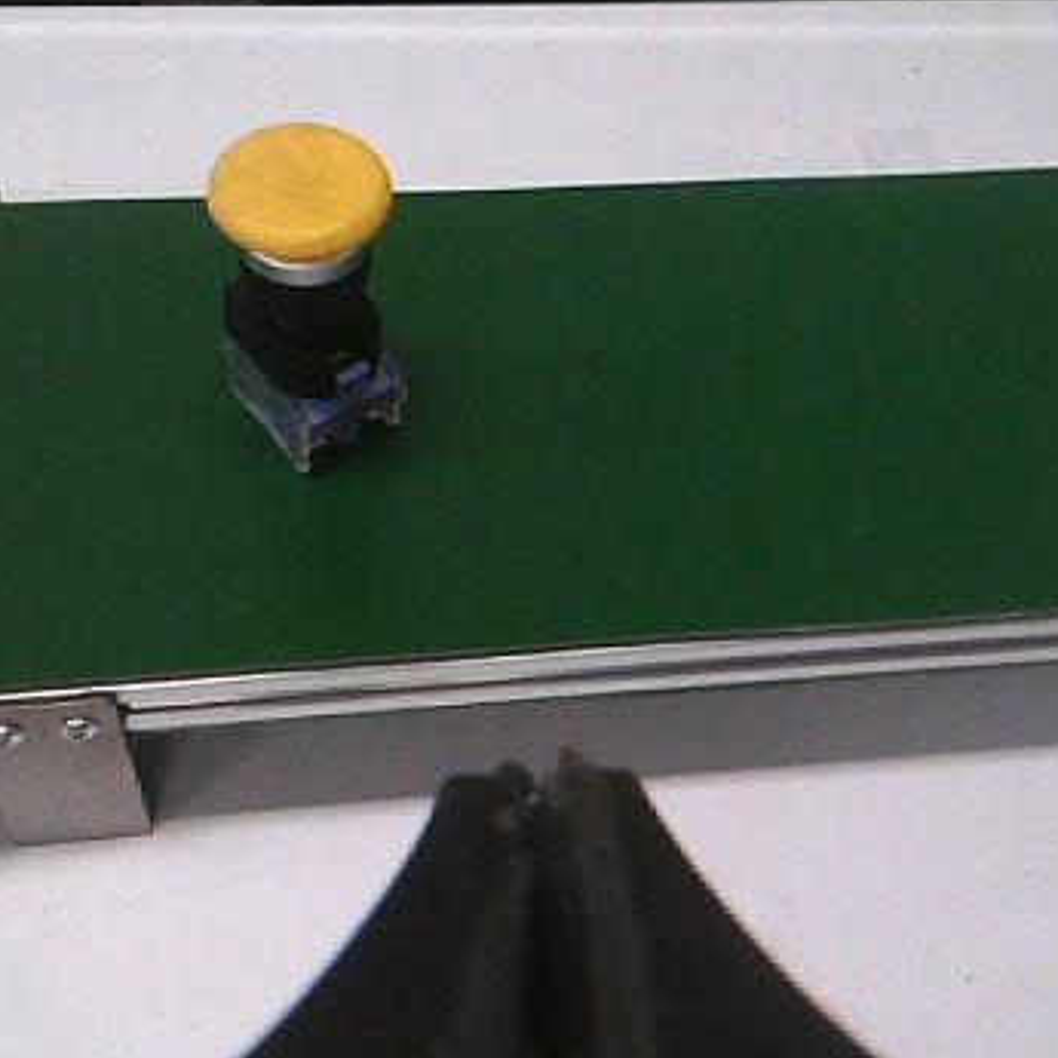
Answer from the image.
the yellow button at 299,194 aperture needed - 4 centimetres.
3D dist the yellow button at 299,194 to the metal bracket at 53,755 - 14 centimetres.
